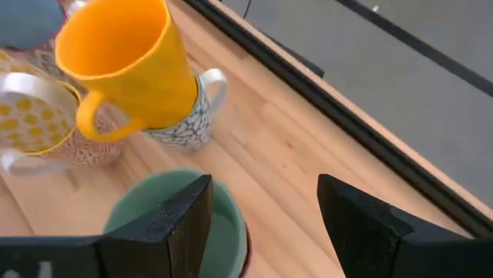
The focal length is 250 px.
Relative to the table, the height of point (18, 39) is 12.2cm.
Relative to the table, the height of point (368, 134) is 1.7cm.
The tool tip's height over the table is 21.9cm.
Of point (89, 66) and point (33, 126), point (33, 126) is lower.
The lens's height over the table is 32.8cm.
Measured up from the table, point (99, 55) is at 16.4cm.
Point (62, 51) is 18.8cm above the table.
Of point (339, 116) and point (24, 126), point (24, 126) is higher.
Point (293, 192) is 0.0cm above the table.
